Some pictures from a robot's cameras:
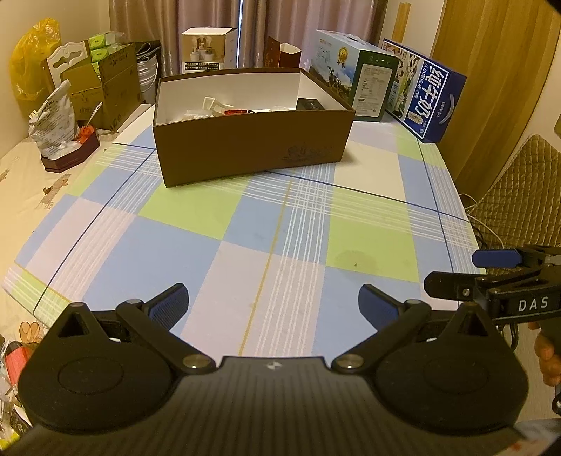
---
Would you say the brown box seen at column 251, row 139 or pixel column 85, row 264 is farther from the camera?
the brown box seen at column 251, row 139
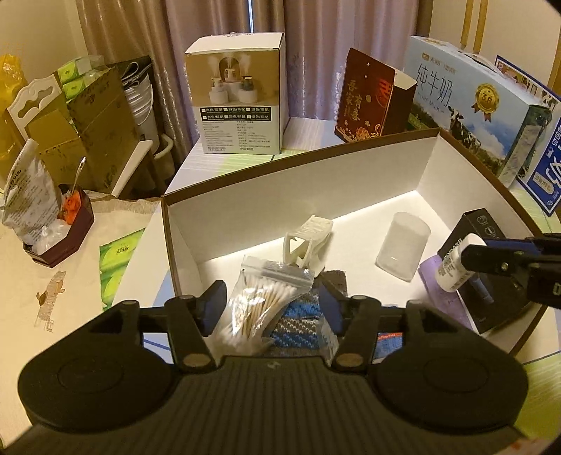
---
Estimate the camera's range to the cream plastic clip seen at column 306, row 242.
around 0.233 m
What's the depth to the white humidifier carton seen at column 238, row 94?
around 0.340 m
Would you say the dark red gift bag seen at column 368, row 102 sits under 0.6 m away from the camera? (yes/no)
yes
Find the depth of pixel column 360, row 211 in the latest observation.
around 0.342 m
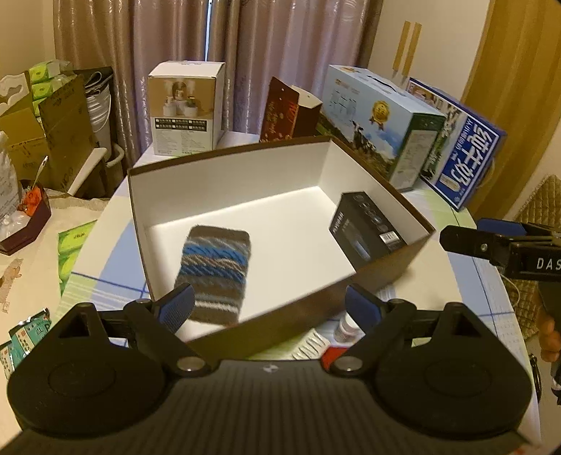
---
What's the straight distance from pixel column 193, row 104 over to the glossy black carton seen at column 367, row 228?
around 0.379 m
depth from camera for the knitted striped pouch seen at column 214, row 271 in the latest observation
around 0.335 m
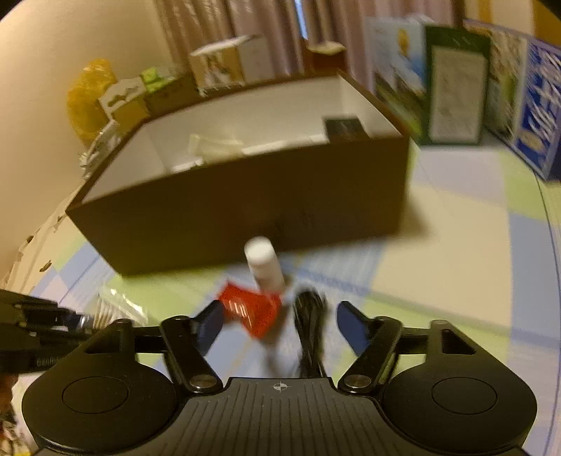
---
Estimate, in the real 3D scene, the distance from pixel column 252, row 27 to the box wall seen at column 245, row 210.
around 1.489 m
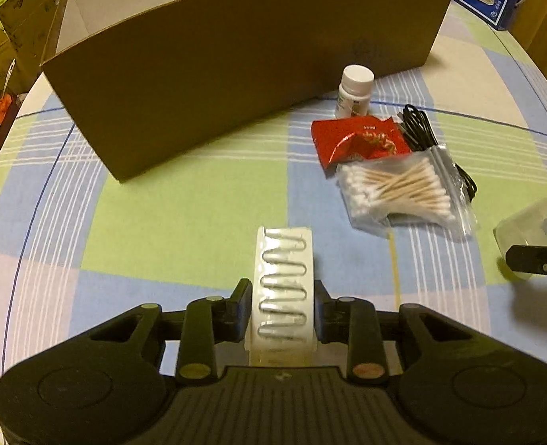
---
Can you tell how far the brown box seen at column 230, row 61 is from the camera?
around 0.170 m
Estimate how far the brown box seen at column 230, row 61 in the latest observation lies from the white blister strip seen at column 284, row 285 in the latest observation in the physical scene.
around 0.142 m
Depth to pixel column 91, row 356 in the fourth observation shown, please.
around 0.056 m
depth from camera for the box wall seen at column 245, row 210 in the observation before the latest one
around 0.224 m
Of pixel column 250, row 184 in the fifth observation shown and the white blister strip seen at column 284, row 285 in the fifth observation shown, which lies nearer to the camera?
the white blister strip seen at column 284, row 285 in the fifth observation shown
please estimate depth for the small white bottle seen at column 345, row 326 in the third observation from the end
around 0.301 m
